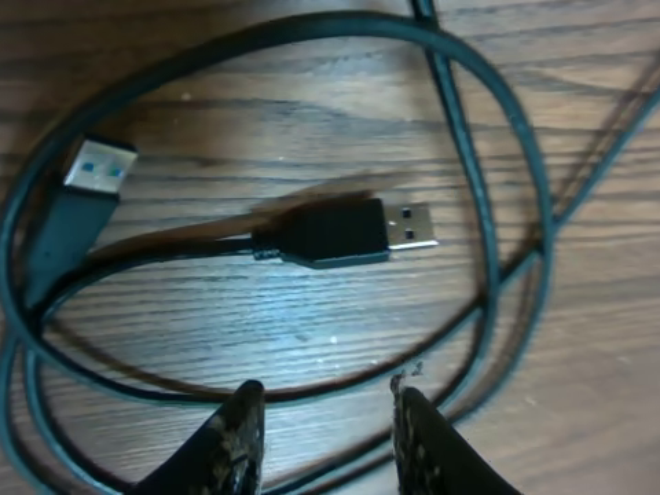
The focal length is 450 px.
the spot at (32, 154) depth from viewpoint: 10 centimeters
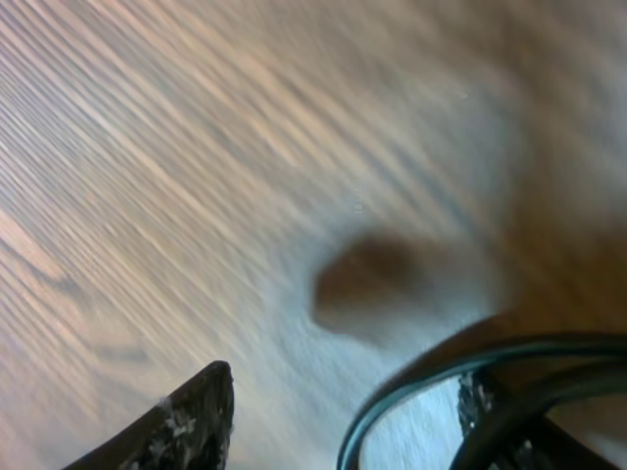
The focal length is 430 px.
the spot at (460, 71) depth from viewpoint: 8 centimeters
